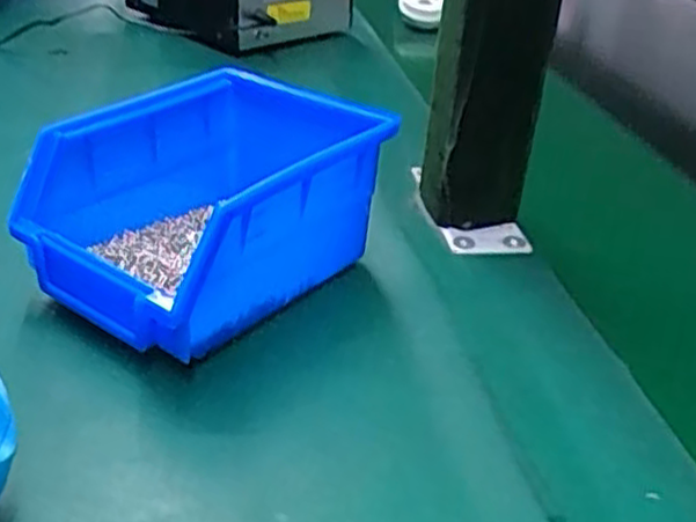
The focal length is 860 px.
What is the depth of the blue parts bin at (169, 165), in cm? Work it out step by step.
Edge pixels: (29, 155), (363, 254)
Actual size: about 15.7 cm
Size in pixels = sqrt((363 - 29)^2 + (254 - 155)^2) = 348 px
Depth = focal length * actual size / size in pixels = 860 * 15.7 / 348 = 38.8 cm
